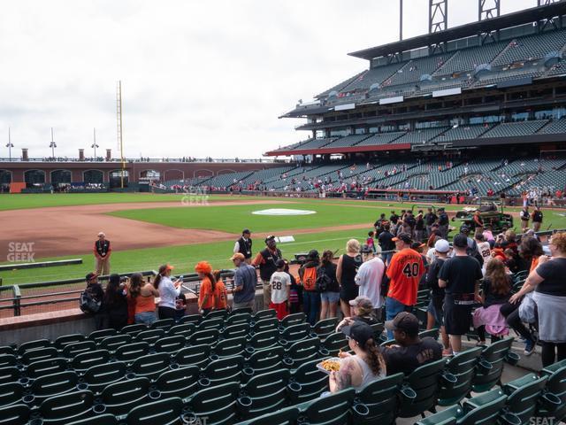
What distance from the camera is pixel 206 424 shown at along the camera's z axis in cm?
424

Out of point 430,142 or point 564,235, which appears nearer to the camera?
point 564,235

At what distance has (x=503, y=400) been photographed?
3.98 m

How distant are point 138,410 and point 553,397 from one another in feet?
12.7

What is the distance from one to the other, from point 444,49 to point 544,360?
7561 centimetres

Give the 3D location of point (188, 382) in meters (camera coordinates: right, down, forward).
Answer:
(-1.04, 1.87, 5.00)

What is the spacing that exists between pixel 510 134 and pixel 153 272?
5200cm

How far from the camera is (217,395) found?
173 inches

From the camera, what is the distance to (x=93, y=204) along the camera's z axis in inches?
2037

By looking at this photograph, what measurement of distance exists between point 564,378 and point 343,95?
78.4m

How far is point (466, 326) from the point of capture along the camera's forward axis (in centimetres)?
664

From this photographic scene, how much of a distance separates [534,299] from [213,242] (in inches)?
767

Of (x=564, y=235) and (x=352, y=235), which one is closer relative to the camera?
(x=564, y=235)

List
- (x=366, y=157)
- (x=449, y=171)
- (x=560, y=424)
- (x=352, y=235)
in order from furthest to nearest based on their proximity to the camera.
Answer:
1. (x=366, y=157)
2. (x=449, y=171)
3. (x=352, y=235)
4. (x=560, y=424)

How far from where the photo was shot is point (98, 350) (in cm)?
627

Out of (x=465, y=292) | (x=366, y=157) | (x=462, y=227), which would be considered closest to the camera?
(x=465, y=292)

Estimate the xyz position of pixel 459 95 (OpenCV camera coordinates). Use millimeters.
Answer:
(23202, -15410, 59688)

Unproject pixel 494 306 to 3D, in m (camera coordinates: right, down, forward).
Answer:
(3.24, 1.44, 6.95)

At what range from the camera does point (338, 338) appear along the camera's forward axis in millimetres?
6508

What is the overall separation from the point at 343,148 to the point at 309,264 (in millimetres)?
64241

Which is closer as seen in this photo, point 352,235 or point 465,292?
point 465,292

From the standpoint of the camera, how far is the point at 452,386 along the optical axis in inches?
193

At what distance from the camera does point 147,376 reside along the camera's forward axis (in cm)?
546
